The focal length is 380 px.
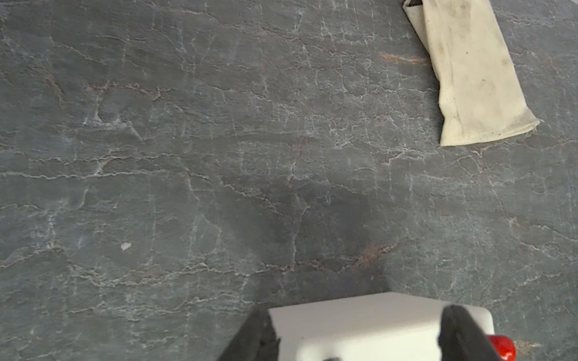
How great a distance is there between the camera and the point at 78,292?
255 mm

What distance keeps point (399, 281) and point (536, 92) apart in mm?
266

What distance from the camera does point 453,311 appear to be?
0.09 meters

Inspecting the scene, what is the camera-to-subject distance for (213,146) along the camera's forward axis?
0.28 metres

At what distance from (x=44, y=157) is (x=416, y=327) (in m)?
0.23

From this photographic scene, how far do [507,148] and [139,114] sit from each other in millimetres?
336

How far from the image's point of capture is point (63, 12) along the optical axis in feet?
0.89

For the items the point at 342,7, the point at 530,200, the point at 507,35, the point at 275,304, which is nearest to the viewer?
the point at 275,304

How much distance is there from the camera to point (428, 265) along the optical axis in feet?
1.04

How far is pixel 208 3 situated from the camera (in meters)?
0.30

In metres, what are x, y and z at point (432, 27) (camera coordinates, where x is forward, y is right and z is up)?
(0.322, 0.134, 0.132)

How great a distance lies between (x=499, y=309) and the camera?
1.084ft

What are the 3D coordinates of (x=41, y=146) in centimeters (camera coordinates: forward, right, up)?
(26.0, -14.7, 2.2)

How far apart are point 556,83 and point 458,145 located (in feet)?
0.59

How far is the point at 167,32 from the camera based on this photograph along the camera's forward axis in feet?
0.94

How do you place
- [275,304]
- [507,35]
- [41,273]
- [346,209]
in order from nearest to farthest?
[41,273] < [275,304] < [346,209] < [507,35]

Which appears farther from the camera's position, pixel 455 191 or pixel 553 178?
pixel 553 178

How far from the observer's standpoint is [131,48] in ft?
0.92

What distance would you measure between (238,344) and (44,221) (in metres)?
0.21

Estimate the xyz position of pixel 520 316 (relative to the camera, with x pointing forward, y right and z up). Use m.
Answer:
(0.335, 0.210, -0.114)

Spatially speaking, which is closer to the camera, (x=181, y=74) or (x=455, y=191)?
(x=181, y=74)

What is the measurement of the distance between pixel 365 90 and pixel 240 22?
0.12 m

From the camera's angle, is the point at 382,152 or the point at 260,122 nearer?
the point at 260,122
